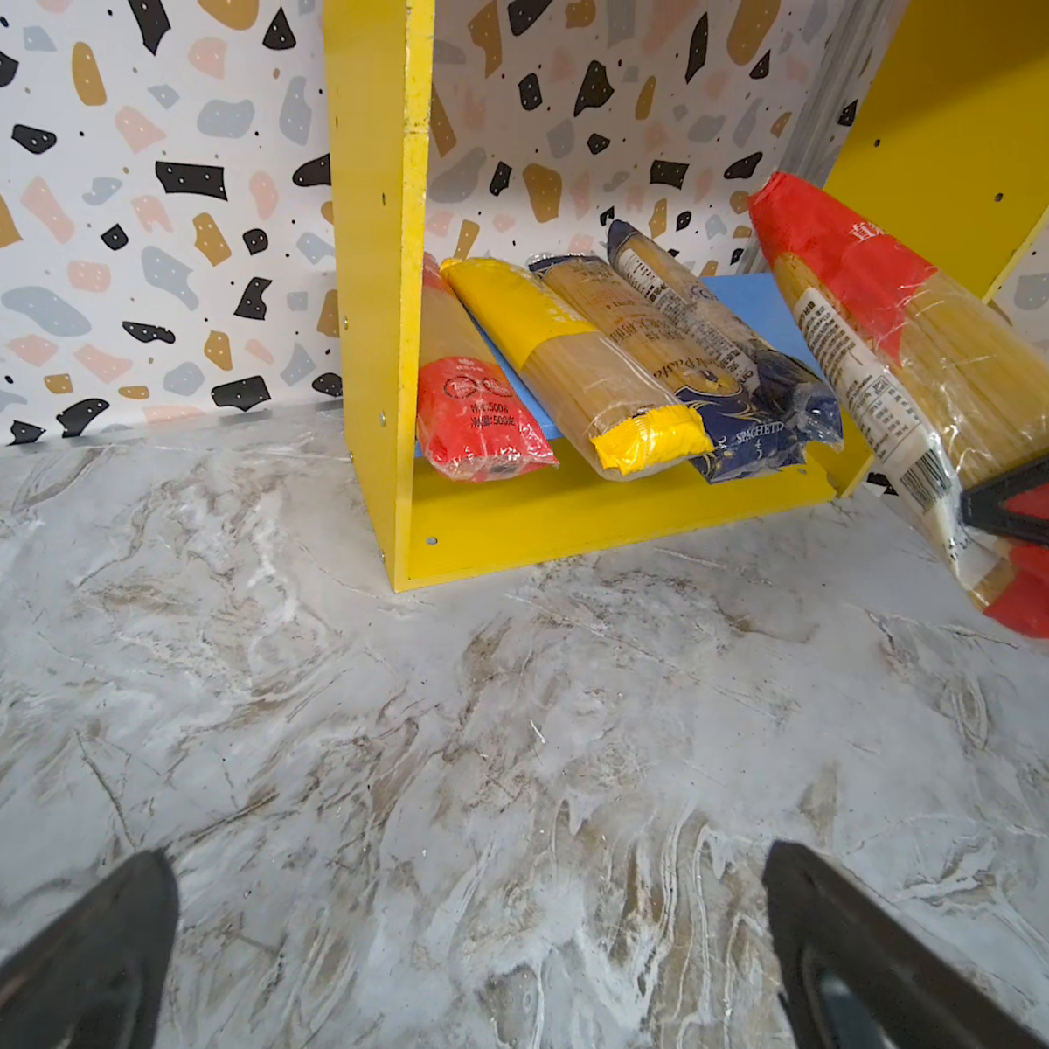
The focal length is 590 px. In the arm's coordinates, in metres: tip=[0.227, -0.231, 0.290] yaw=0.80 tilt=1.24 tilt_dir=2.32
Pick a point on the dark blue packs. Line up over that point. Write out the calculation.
Dark blue packs: pixel (749, 415)
Where the gripper would land: below the picture
Error right in the picture ≈ 0.204 m
Error up in the picture ≈ 0.307 m
Picture right, in the arm's axes = (cos(yaw), sin(yaw)) = (cos(0.80), sin(0.80)) = (0.697, 0.717)
Picture up, in the arm's axes = (-sin(yaw), cos(yaw)) = (-0.717, 0.697)
Move = error right × picture right + error up × picture up = 0.204 × (0.697, 0.717) + 0.307 × (-0.717, 0.697) = (-0.078, 0.360) m
Target = tip + move = (0.227, -0.231) + (-0.078, 0.360) = (0.149, 0.129) m
Distance to move = √((-0.078)² + 0.360²) = 0.368 m
Lined up to begin with (within 0.02 m)? 0.368 ≥ 0.02, so no
